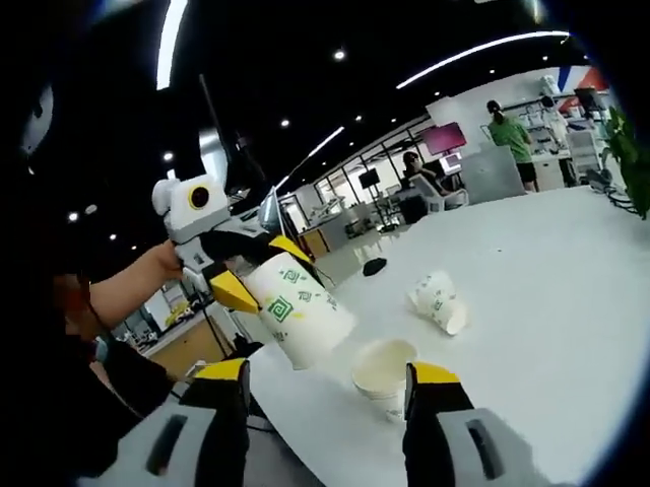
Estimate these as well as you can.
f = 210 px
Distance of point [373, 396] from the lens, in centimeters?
Maybe 17.1 cm.

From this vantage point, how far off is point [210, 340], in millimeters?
Maybe 1624 mm.

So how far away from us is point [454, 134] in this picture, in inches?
Somewhere near 83.5 in.

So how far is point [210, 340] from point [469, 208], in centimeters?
It comes to 215.1 cm.

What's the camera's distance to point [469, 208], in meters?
It's roughly 0.893 m from the lens.

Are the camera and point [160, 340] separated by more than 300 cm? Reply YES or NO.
NO

